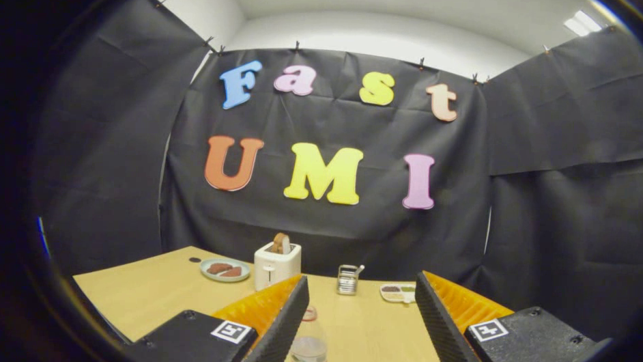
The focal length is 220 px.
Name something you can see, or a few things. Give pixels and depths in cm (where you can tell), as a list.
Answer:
- bottle (309,350)
- little tray (398,292): 68.2 cm
- small metal rack (347,279): 72.1 cm
- plate (225,270): 74.6 cm
- white toaster (276,263): 62.2 cm
- wooden table (381,352): 35.3 cm

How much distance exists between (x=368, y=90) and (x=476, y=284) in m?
1.39

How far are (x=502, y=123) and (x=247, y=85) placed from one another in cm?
155.2

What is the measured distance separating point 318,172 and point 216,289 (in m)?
0.73

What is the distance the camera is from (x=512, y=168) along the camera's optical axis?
820 millimetres

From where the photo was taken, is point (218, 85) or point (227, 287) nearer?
point (227, 287)

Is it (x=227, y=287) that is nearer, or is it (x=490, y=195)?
(x=227, y=287)

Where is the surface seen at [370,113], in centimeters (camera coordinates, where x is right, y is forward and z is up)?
(25.2, 113.0, 41.6)

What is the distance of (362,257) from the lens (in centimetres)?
95.4

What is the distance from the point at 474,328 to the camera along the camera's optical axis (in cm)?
5.3

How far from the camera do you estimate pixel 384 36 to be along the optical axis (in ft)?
4.45

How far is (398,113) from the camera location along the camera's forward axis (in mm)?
1120

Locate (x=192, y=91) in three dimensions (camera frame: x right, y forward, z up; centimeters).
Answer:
(-93.6, 125.4, 71.3)

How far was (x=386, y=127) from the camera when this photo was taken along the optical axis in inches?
43.56

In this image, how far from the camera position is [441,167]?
100.2 cm

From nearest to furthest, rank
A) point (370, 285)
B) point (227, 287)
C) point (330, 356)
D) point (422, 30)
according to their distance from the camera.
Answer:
point (330, 356)
point (227, 287)
point (370, 285)
point (422, 30)

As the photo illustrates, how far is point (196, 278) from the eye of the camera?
648mm

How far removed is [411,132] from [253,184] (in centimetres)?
85.6
